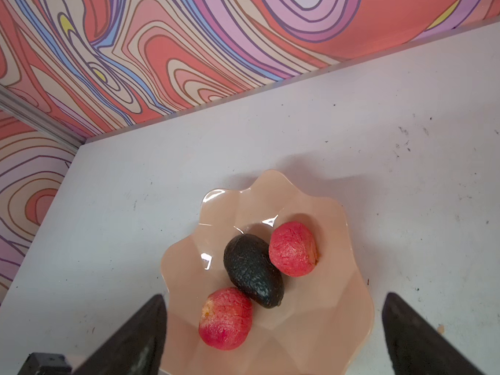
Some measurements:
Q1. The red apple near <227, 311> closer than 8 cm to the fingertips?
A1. No.

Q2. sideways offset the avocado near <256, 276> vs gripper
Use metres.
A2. Left 0.015 m.

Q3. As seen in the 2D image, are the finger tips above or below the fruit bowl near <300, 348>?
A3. Above.

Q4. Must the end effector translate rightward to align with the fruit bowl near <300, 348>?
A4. Yes.

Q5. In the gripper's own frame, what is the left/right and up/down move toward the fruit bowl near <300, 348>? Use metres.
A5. Right 0.033 m; down 0.190 m.

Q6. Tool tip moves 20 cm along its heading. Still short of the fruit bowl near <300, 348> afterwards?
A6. No.

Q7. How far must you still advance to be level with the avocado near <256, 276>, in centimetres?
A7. 13.3 cm.

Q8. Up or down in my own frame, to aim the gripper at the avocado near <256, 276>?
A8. Down.

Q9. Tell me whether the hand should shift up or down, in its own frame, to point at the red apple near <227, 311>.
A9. Down.

